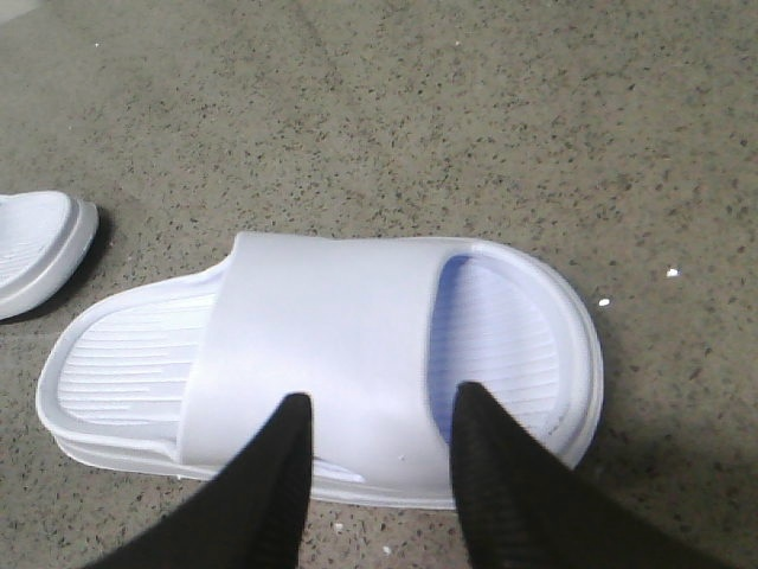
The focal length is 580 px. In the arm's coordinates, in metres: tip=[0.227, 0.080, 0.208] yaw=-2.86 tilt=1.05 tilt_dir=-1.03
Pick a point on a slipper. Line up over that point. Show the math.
Slipper: pixel (161, 379)
Spot straight below the gripper: (504, 523)
Error right in the picture ≈ -0.124 m
Error up in the picture ≈ 0.064 m
Picture right, in the arm's axes = (cos(yaw), sin(yaw)) = (cos(-2.86), sin(-2.86)) = (-0.961, -0.278)
Picture up, in the arm's axes = (-sin(yaw), cos(yaw)) = (0.278, -0.961)
Move = error right * picture right + error up * picture up = -0.124 * (-0.961, -0.278) + 0.064 * (0.278, -0.961) = (0.137, -0.027) m
Target = tip + move = (0.227, 0.080) + (0.137, -0.027) = (0.364, 0.053) m
Distance to move = sqrt(0.137^2 + (-0.027)^2) = 0.140 m
Lined up before the move (within 0.02 m)? 0.140 >= 0.02, so no
